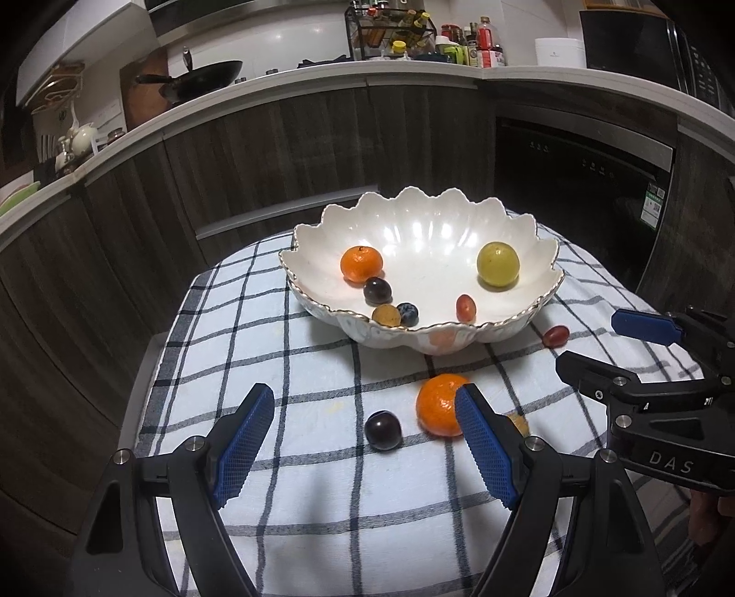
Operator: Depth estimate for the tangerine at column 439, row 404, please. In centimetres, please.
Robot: Estimated at 16.6 cm.
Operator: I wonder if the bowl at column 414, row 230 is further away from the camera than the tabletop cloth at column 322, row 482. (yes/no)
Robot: Yes
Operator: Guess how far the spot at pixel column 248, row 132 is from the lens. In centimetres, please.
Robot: Somewhere near 59.9 cm.
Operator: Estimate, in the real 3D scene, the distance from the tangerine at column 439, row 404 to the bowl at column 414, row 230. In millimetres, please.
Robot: Around 269 mm, point to point.
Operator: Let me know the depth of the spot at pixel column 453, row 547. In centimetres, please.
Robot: 11.7 cm or so.
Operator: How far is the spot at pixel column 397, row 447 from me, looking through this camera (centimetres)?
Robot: The spot at pixel column 397, row 447 sits about 17.7 cm away.
